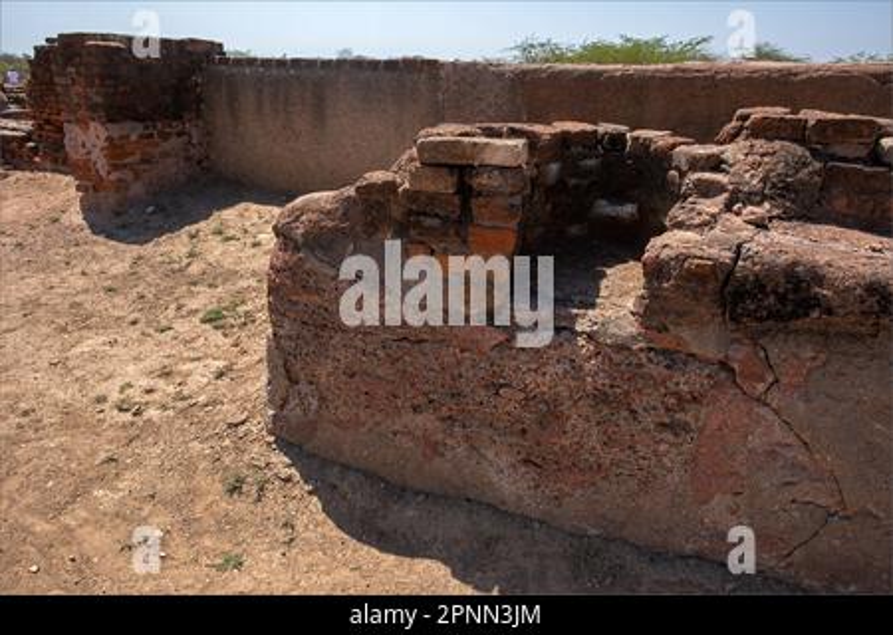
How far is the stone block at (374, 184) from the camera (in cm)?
293.6
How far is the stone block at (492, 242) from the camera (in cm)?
271.7
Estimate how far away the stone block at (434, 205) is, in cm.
278.3
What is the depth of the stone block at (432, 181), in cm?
273.2
